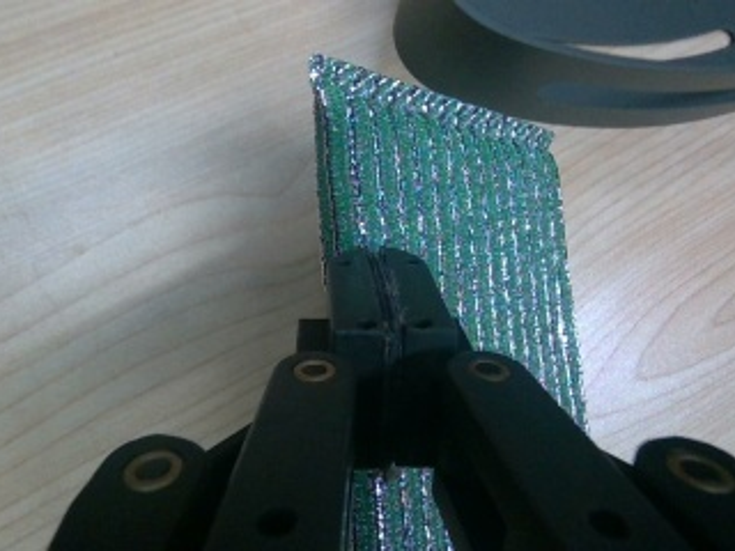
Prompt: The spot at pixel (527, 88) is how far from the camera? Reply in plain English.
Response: I'd estimate 17.7 cm.

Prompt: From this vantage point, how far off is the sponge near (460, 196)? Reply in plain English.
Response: 15.0 cm or so.

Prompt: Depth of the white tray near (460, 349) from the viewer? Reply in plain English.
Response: The camera can't see the white tray from here.

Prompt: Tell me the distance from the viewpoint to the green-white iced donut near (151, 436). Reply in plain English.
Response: I don't see the green-white iced donut anywhere in the frame.

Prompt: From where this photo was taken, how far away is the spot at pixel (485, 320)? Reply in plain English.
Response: Around 14.7 cm.

